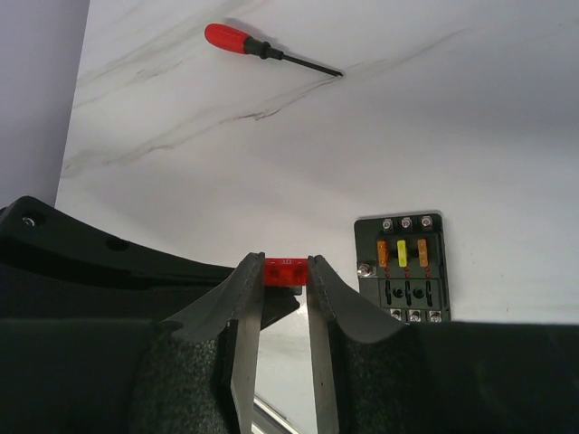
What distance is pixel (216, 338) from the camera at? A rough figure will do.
0.06 m
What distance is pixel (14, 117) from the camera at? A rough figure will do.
0.56 m
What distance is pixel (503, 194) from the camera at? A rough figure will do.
0.25 m
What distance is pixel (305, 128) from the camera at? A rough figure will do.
0.33 m
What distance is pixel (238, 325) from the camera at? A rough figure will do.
0.08 m
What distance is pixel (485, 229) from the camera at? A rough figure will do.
0.25 m
